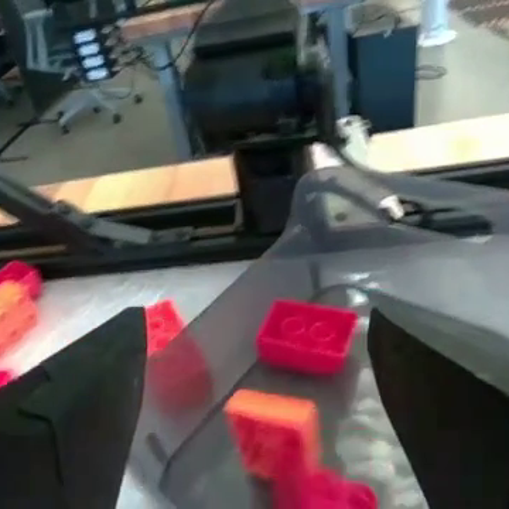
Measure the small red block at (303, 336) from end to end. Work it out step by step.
Real size ≈ 4.7 cm
Edges: (260, 328), (349, 346)
Apparent size = √((349 − 260)² + (346 − 328)²) = 91 px
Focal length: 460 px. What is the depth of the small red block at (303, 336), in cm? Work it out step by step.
Depth = focal length × real size ÷ apparent size = 460 × 4.7 ÷ 91 = 23.8 cm
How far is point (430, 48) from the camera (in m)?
3.076
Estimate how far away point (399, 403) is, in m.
0.091
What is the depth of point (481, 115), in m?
2.149
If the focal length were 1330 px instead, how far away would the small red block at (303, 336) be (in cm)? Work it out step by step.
Depth = focal length × real size ÷ apparent size = 1330 × 4.7 ÷ 91 = 68.7 cm
